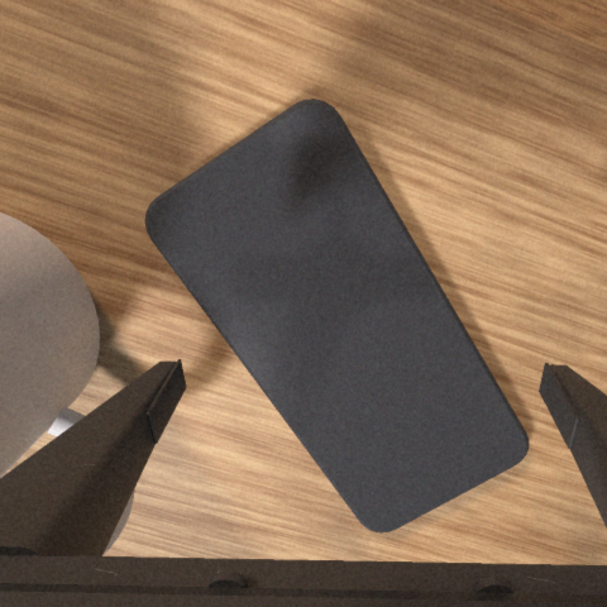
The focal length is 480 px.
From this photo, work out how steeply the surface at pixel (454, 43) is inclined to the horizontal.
0°
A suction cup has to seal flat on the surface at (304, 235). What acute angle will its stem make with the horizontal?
90°
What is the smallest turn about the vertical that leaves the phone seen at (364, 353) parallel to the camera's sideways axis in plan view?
57°
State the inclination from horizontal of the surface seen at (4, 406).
88°
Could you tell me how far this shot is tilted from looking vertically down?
16°
